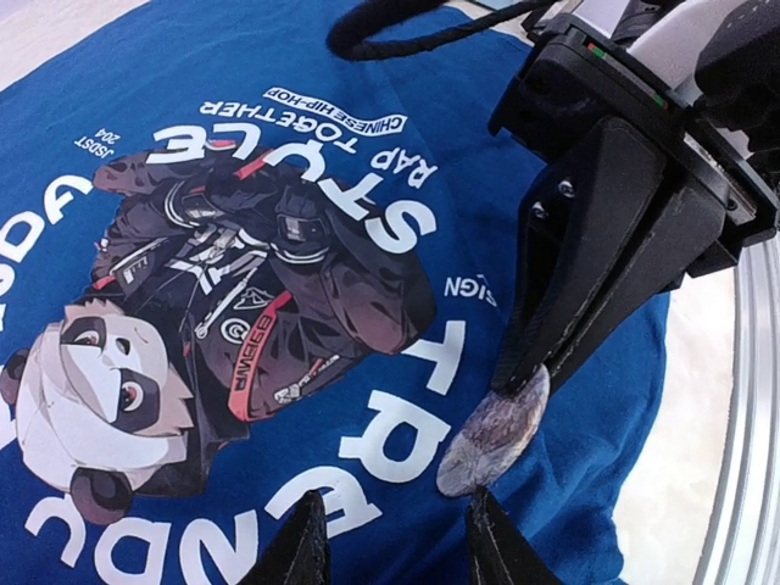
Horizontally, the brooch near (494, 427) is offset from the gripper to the right.
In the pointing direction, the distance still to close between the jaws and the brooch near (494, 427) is 0.8 in.
